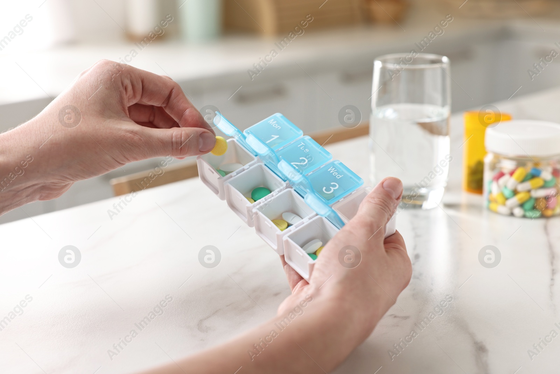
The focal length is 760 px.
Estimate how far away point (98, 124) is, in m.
0.488
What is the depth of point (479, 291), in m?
0.471
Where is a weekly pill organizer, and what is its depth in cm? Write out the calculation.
Location: (287, 186)
Edges: (215, 124), (390, 235)
Apparent size = √((390 - 215)² + (235 - 124)²) = 207 px
Physical size ≈ 13.0 cm
Depth = focal length · physical size / apparent size = 760 · 13.0 / 207 = 47.7 cm
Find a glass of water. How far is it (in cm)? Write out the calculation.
Location: (412, 125)
Edges: (407, 53), (415, 207)
Apparent size = √((415 - 407)² + (207 - 53)²) = 154 px
Physical size ≈ 11.5 cm
Depth = focal length · physical size / apparent size = 760 · 11.5 / 154 = 56.8 cm
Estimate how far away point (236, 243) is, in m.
0.542
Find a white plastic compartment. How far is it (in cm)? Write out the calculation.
Location: (304, 238)
Edges: (291, 266), (324, 217)
Apparent size = √((324 - 291)² + (266 - 217)²) = 59 px
Physical size ≈ 3.5 cm
Depth = focal length · physical size / apparent size = 760 · 3.5 / 59 = 45.1 cm
